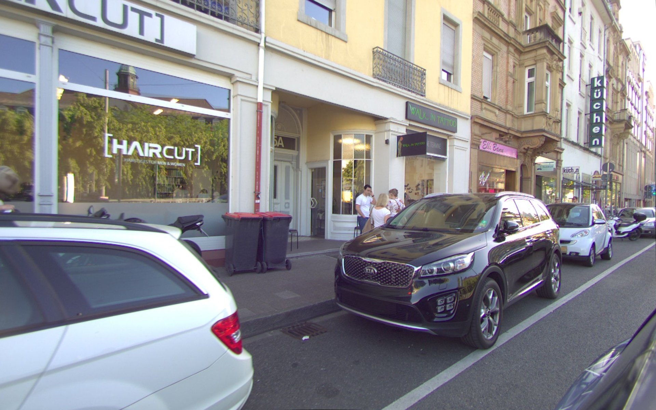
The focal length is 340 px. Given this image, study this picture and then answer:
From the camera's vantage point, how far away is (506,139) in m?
14.9

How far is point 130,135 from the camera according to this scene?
33.0 feet

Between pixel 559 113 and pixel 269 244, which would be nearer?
pixel 269 244

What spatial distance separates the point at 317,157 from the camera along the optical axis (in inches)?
424

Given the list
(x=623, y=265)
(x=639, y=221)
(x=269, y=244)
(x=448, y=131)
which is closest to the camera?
(x=269, y=244)

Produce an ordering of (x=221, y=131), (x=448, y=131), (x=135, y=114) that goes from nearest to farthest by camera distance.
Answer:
(x=221, y=131), (x=135, y=114), (x=448, y=131)

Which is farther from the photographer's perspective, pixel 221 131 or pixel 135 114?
pixel 135 114

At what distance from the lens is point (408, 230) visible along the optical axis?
4279 millimetres

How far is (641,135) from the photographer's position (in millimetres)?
40819

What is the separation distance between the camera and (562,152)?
793 inches

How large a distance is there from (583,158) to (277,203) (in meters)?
23.4

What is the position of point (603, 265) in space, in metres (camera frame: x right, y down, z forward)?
(6.81, 1.51, 8.24)

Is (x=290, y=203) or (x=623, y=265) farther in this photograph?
(x=290, y=203)

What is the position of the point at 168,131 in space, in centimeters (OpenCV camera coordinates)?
(-489, -213, 1070)

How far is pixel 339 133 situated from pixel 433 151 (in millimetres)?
3344

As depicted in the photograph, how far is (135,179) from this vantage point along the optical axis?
10.1 meters

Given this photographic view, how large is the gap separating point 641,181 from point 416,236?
53.1 metres

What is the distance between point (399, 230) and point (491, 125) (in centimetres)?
1155

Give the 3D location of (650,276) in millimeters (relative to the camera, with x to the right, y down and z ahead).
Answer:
(6752, 1495, 7011)

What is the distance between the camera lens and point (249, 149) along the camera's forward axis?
690cm

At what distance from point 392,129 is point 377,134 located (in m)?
0.52

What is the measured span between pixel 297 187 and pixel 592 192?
25470 mm

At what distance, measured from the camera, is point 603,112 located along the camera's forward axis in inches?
917
